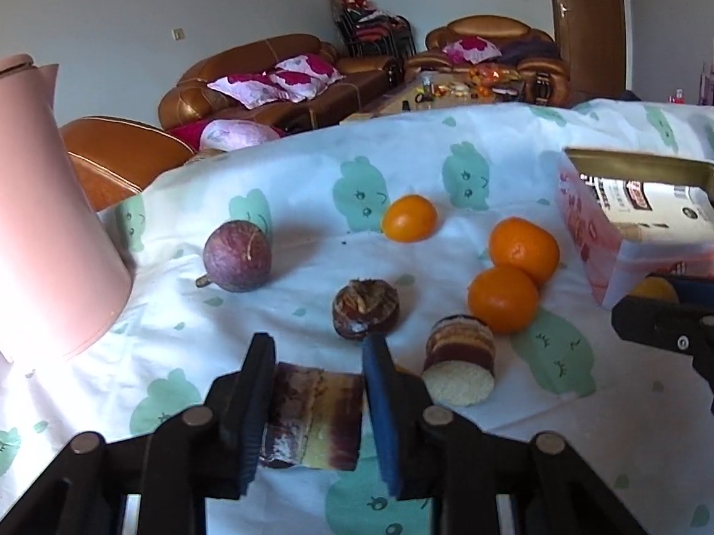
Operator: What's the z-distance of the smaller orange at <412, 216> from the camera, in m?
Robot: That's 0.265 m.
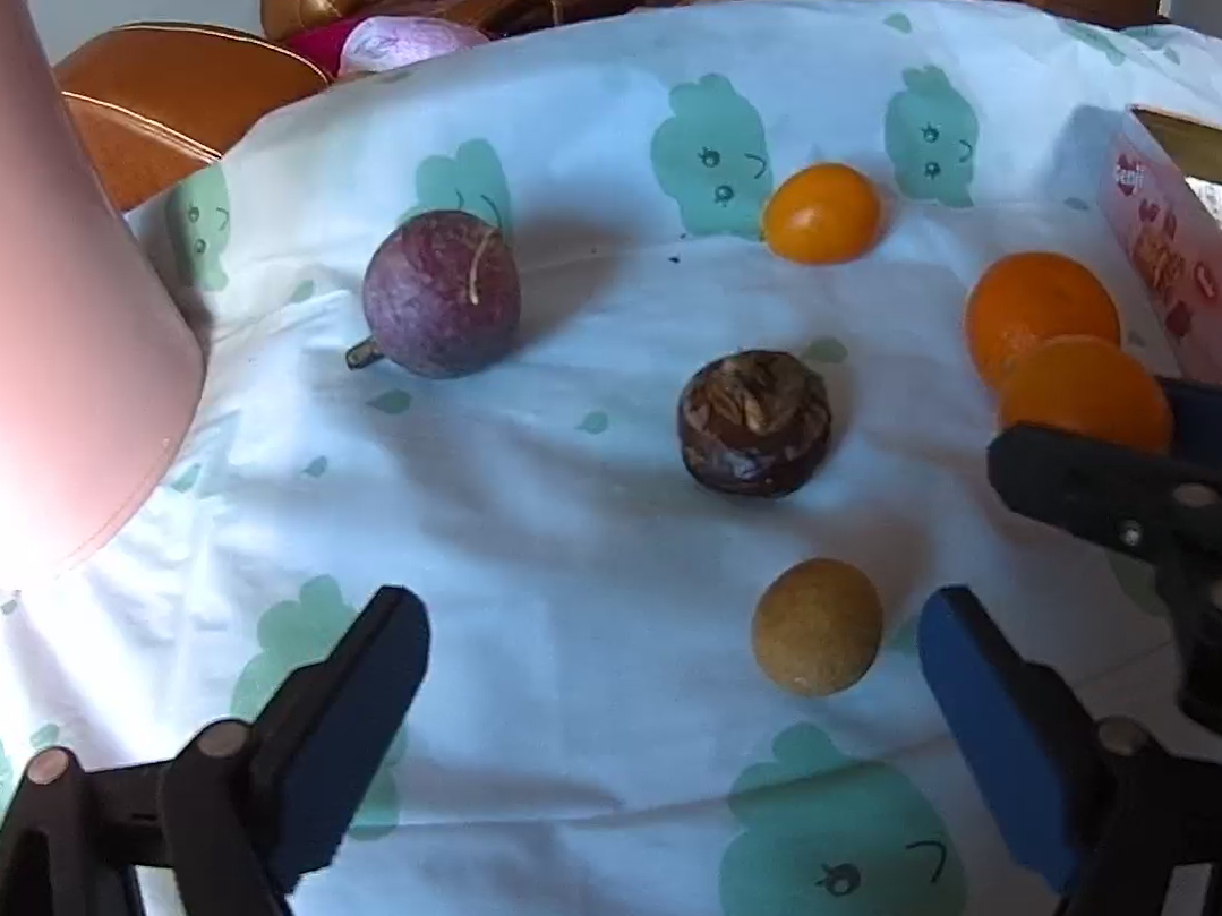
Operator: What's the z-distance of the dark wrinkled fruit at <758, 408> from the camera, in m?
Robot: That's 0.160 m.
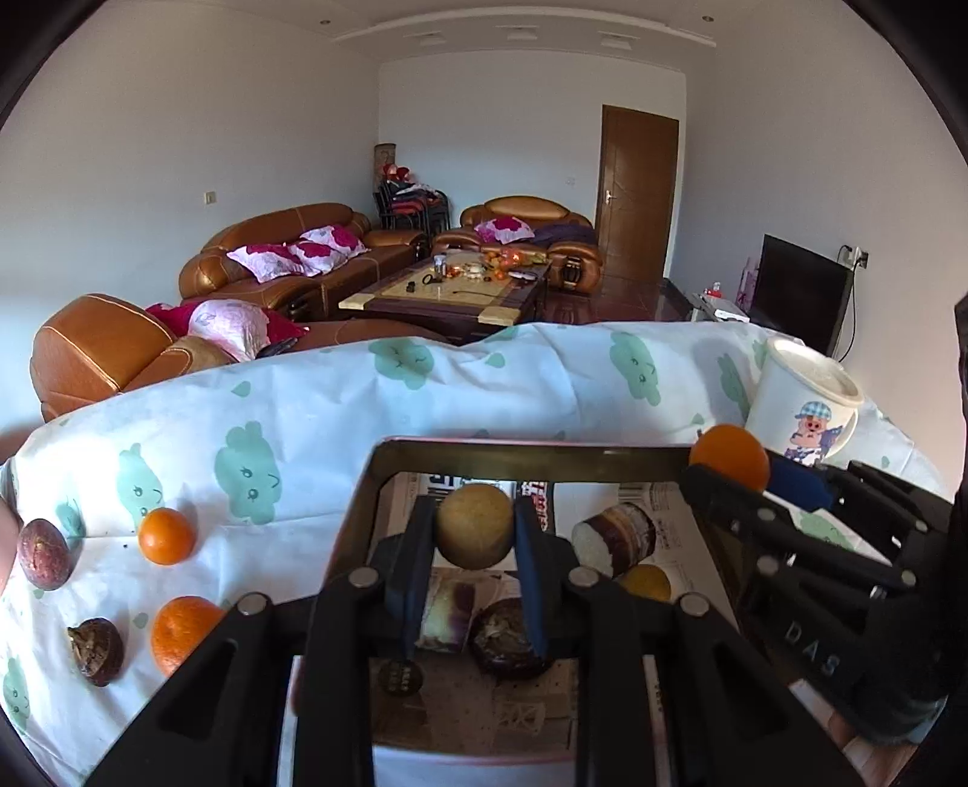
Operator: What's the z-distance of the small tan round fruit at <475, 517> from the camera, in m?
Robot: That's 0.106 m.
